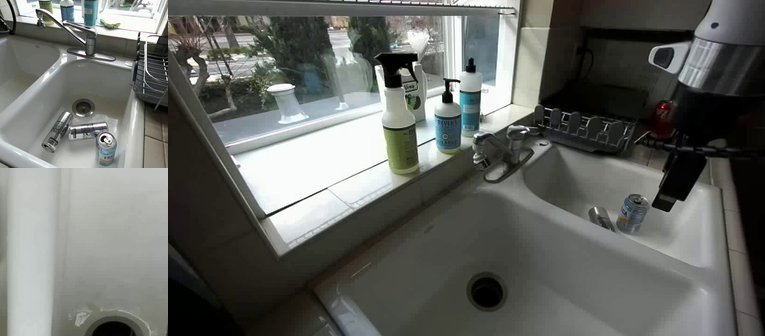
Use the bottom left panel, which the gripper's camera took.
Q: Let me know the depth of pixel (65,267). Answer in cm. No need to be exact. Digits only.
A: 58
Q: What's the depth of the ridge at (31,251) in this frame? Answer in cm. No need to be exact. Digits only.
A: 33
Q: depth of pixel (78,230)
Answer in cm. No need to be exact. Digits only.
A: 57
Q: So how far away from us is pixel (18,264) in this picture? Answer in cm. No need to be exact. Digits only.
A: 33
